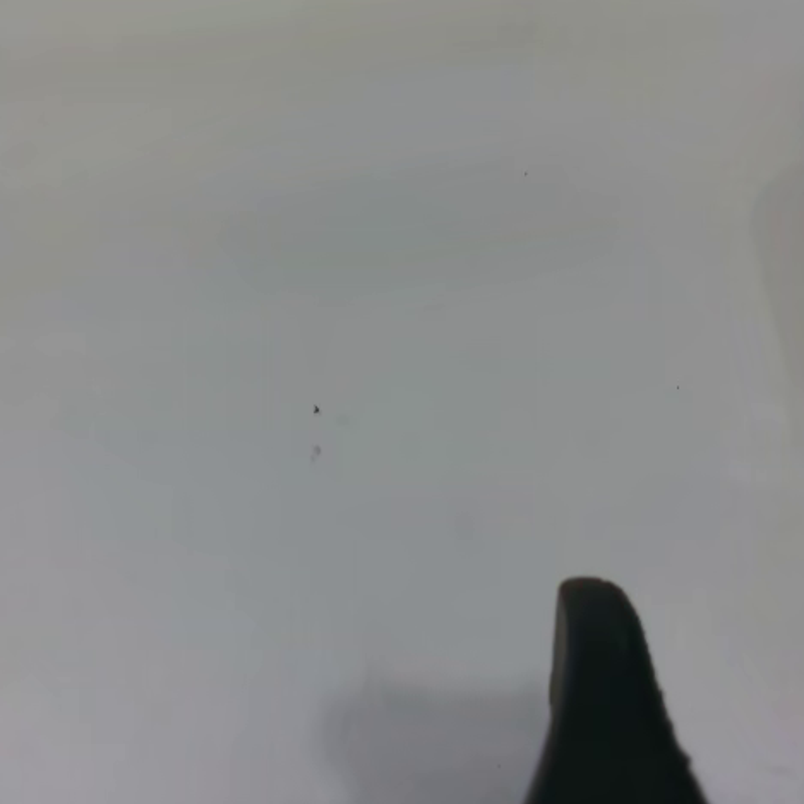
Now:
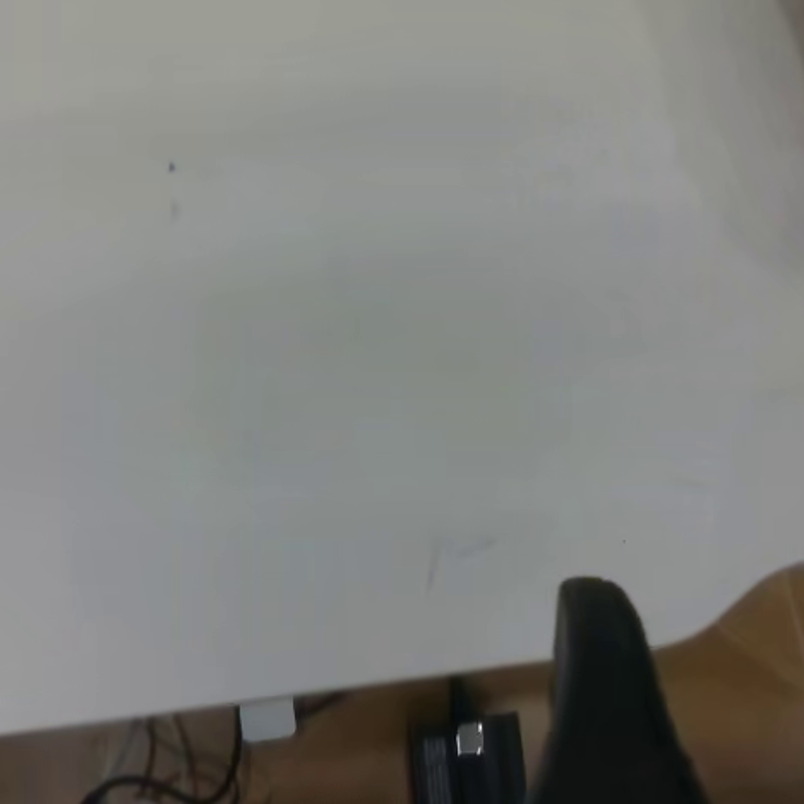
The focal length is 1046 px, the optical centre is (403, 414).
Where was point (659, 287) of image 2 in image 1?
[747, 603]
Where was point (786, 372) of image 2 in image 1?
out of view
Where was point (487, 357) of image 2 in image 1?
hidden
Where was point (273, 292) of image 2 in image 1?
[378, 579]
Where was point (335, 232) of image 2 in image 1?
[439, 521]
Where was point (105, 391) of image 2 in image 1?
[221, 671]
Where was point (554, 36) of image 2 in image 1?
[662, 329]
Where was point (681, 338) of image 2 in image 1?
[766, 660]
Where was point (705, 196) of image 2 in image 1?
[800, 509]
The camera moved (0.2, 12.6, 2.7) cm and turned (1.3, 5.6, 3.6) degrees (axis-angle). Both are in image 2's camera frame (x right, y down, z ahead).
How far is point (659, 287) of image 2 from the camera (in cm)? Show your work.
Same point in image 1: (747, 603)
Lens distortion: small
Without the rotation = (747, 603) rotated by (-1.3, -5.6, -3.6) degrees = (650, 604)
Shift in y = 604 − 287 = 317 px
Pixels from centre = 604 − 414 = 190 px
Depth = (focal length × move down − pixels from centre × move ahead) ÷ shift = (1046 × 12.6 − 190 × 2.7) ÷ 317 = (13179.6 − 513) ÷ 317 = 12666.6 ÷ 317 = 40.0 cm
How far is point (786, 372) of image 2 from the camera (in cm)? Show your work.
Same point in image 1: out of view, so can't triangulate
Estimated depth ≈ 39.0 cm
